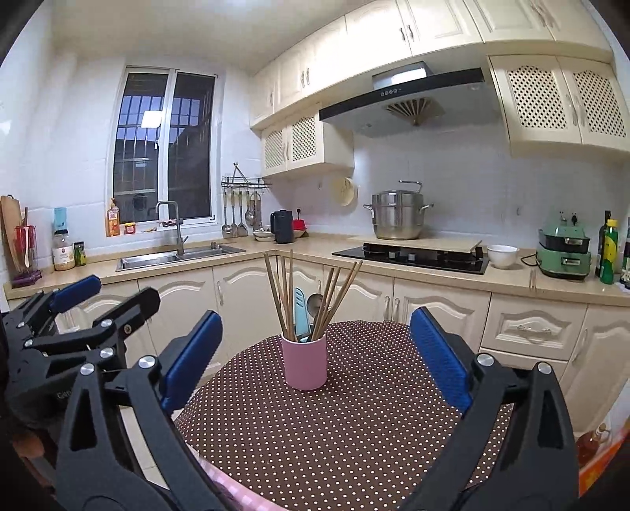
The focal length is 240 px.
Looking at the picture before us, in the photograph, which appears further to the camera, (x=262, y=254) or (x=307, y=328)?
(x=262, y=254)

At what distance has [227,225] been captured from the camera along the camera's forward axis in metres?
1.794

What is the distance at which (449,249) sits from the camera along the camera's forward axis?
0.871 meters

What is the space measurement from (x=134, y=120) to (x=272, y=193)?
1.370m

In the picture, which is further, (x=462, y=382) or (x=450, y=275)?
(x=450, y=275)

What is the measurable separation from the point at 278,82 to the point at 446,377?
1.939 m

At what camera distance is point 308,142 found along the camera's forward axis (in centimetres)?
153.2

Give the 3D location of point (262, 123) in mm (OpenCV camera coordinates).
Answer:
(-439, -974, 1766)

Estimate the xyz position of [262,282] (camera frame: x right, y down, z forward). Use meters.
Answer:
(-0.324, 0.233, 1.429)

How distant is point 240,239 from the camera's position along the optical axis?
188.4cm

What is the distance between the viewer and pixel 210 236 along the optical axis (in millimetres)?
1737

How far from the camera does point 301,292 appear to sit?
0.463m

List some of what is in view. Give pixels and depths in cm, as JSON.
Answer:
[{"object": "dotted table", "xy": [354, 425], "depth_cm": 29.1}]

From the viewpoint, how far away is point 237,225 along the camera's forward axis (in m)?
1.851

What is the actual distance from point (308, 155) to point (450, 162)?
35.31 inches

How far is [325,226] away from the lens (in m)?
1.940

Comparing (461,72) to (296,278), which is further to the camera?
(296,278)

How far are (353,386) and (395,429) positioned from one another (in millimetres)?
131
